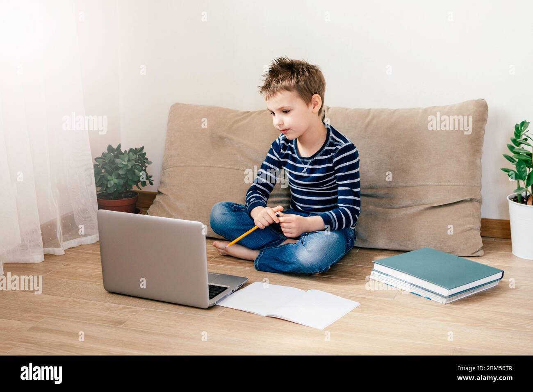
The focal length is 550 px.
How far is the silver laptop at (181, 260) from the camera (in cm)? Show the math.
Endpoints: (101, 261), (247, 279)
Physical size ≈ 39.0 cm
Size in the image = √((247 − 101)² + (279 − 261)²) = 147 px
Distance = focal length × physical size ÷ size in the image = 550 × 39.0 ÷ 147 = 145.9 cm
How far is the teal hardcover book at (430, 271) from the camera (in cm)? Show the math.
Endpoints: (373, 266), (503, 275)
Physical size ≈ 37.2 cm
Size in the image = √((503 − 373)² + (275 − 266)²) = 130 px
Distance = focal length × physical size ÷ size in the image = 550 × 37.2 ÷ 130 = 157.4 cm
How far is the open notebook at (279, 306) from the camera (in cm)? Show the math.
Endpoints: (217, 303), (358, 305)
Physical size ≈ 38.2 cm
Size in the image = √((358 − 217)² + (305 − 303)²) = 141 px
Distance = focal length × physical size ÷ size in the image = 550 × 38.2 ÷ 141 = 149.0 cm
